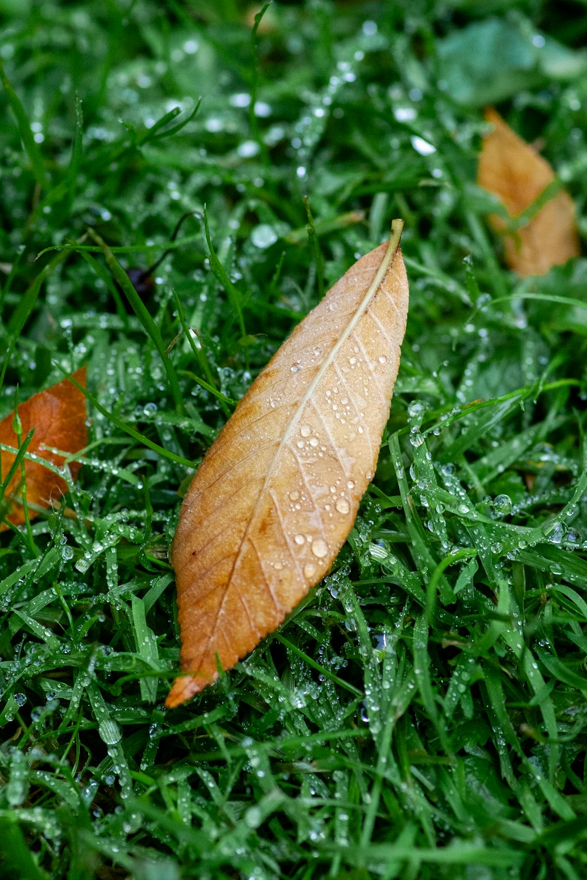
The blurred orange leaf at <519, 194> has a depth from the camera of 0.186 metres.
